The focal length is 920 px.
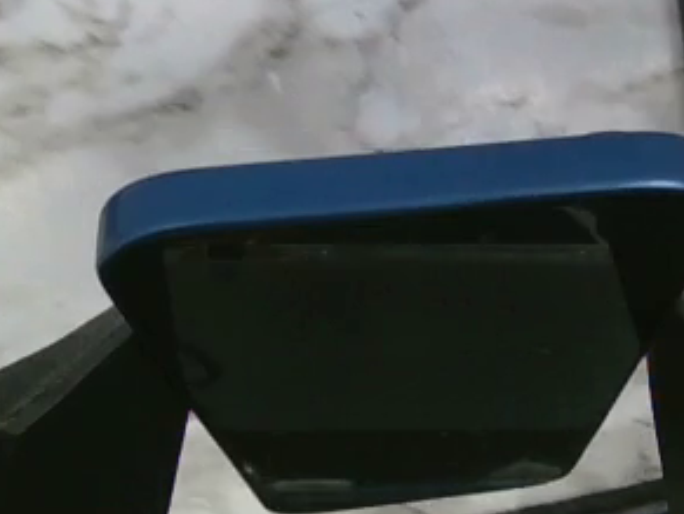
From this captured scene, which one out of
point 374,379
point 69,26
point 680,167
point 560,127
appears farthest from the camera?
point 560,127

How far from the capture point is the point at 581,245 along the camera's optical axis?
104 millimetres

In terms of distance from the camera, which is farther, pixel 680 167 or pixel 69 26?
pixel 69 26

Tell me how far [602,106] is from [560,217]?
0.20 metres

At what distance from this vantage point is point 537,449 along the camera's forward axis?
0.19 meters

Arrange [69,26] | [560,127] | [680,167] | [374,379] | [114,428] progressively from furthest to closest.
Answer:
1. [560,127]
2. [69,26]
3. [374,379]
4. [114,428]
5. [680,167]

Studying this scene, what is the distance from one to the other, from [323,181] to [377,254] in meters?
0.01

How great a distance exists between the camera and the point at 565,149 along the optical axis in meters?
0.10

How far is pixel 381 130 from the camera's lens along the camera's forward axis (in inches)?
11.09

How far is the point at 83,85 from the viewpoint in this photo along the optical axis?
10.56 inches

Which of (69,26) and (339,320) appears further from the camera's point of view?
(69,26)

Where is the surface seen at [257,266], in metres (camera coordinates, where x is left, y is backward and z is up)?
(0.009, -0.104, -0.001)

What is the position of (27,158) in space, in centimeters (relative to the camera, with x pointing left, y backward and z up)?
(8.9, -27.5, 2.9)

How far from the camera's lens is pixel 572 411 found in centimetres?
16.5

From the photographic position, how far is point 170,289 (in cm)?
10.9

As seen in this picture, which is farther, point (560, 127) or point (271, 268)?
point (560, 127)

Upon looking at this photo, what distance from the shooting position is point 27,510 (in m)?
0.10

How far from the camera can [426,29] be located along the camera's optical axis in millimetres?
270

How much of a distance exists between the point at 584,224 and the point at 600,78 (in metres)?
0.20

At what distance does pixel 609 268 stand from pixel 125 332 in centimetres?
6.1

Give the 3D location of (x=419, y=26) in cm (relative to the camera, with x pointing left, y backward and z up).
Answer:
(-2.3, -27.0, 6.9)

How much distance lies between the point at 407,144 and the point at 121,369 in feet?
0.59

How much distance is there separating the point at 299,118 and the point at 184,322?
0.17 meters
